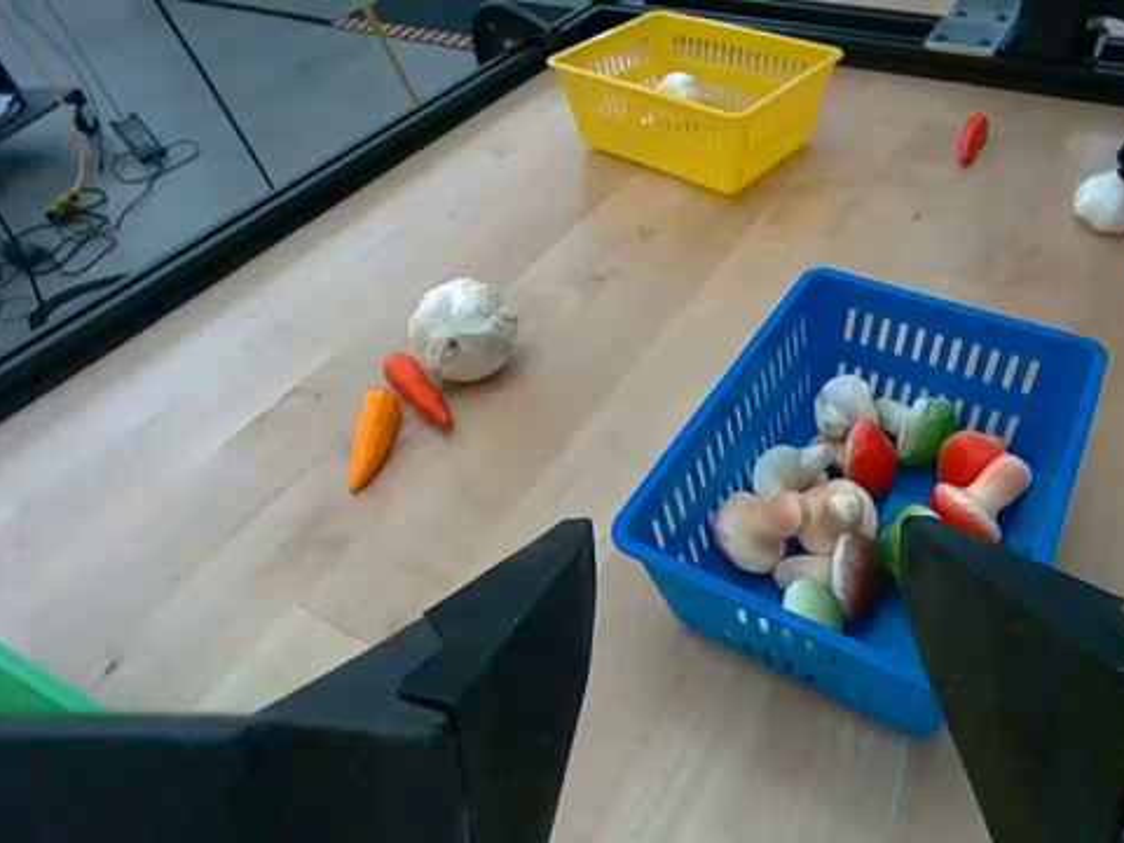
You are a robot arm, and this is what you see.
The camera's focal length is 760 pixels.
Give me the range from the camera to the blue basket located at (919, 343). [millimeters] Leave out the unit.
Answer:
295
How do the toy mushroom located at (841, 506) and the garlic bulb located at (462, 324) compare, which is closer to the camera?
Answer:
toy mushroom
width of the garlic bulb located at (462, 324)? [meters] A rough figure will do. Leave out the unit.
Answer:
0.04
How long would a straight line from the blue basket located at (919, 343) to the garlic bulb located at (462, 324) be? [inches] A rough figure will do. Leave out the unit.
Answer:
8
